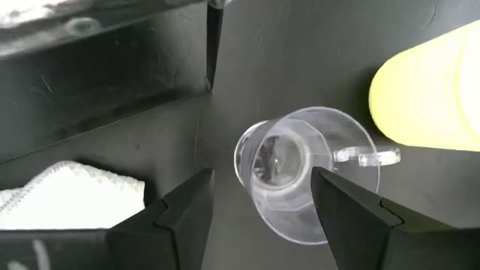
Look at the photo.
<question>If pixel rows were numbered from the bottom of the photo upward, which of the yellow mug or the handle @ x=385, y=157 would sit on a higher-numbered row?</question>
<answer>The yellow mug</answer>
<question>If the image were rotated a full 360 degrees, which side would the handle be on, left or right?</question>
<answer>Right</answer>
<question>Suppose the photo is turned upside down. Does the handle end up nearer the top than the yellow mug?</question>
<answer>Yes</answer>
